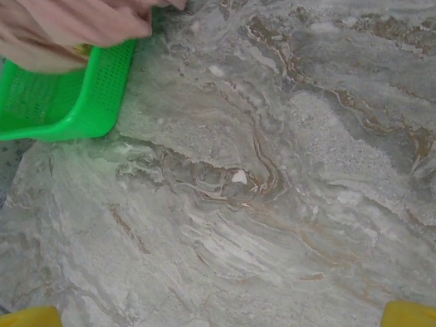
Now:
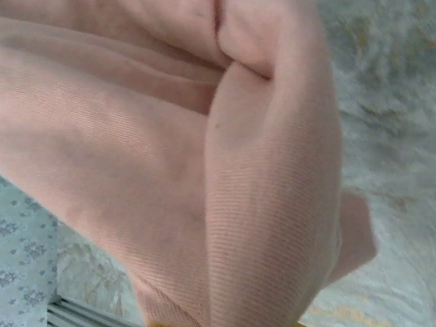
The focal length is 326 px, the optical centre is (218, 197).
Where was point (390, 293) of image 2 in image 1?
out of view
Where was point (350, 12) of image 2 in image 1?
[417, 120]
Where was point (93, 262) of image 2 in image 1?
[38, 261]
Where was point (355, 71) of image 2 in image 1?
[410, 176]
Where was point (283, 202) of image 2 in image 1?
out of view
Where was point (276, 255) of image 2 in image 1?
out of view
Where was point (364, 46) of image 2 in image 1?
[425, 156]
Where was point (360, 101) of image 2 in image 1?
[407, 205]
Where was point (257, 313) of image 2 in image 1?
moved
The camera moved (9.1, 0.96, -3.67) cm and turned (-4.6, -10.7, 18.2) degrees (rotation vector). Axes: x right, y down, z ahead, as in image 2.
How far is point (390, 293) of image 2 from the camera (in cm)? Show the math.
Same point in image 1: out of view, so can't triangulate
Depth by eye ≈ 28.3 cm
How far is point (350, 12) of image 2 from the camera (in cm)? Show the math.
Same point in image 1: (417, 120)
Lens distortion: small
Without the rotation = (417, 120) rotated by (4.6, 10.7, -18.2) degrees = (473, -1)
Parallax in x = 473 − 350 = 123 px
Pixels from centre = 473 − 218 = 255 px
Depth = (focal length × move right − pixels from centre × move ahead) ÷ parallax = (326 × 9.1 − 255 × (-3.67)) ÷ 123 = (2966.6 − (-935.85)) ÷ 123 = 3902.45 ÷ 123 = 31.7 cm
